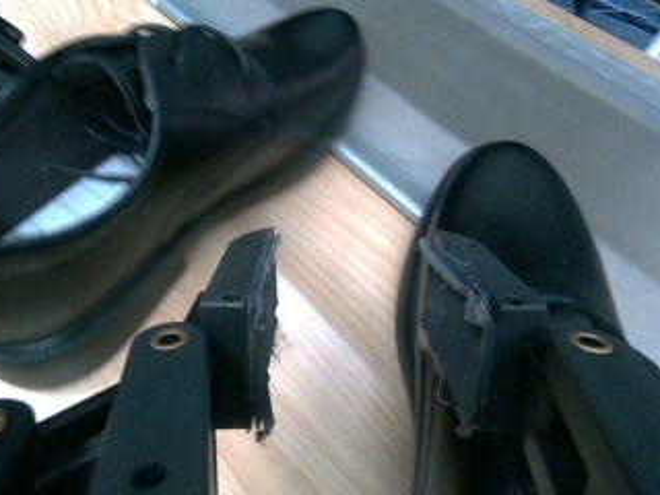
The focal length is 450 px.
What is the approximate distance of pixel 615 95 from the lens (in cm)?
36.5

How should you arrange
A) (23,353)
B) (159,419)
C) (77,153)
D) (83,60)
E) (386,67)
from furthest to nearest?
(386,67) > (77,153) > (83,60) > (23,353) > (159,419)

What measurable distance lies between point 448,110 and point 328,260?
0.528 feet

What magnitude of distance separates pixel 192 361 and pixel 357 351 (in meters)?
0.169

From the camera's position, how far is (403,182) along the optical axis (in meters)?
0.290

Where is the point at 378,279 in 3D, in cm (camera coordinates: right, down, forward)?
(2.7, 1.8, 25.1)

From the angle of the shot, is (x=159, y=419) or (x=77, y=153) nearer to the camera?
(x=159, y=419)

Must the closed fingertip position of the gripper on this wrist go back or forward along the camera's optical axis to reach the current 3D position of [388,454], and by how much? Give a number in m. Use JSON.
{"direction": "forward", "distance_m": 0.090}

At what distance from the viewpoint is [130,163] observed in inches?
10.30

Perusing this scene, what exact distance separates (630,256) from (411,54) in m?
0.218

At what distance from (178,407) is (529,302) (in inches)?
2.23

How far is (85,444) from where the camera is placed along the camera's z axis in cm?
6.1

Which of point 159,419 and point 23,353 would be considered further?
point 23,353

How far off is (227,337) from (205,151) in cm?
13.5

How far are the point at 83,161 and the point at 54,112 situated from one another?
3.4cm

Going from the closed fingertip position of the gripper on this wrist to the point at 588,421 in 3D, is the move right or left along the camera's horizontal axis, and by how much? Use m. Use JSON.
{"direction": "right", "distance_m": 0.029}

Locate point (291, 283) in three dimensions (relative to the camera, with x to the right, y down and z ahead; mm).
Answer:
(-21, 19, 242)

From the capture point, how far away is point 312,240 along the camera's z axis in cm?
25.9

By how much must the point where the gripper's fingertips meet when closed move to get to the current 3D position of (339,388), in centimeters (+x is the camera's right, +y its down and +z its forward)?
(0.1, 6.1, 10.2)

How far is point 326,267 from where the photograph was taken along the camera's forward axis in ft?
0.823

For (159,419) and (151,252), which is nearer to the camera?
(159,419)

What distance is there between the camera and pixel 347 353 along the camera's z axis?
22.5 centimetres

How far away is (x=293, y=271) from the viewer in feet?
0.808

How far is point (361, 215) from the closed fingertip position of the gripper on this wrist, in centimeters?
16.4

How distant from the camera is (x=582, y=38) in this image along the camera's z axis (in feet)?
1.338

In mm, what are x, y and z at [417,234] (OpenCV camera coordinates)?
(51, -8, 264)

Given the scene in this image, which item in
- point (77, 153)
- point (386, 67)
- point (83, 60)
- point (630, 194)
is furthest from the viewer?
point (386, 67)
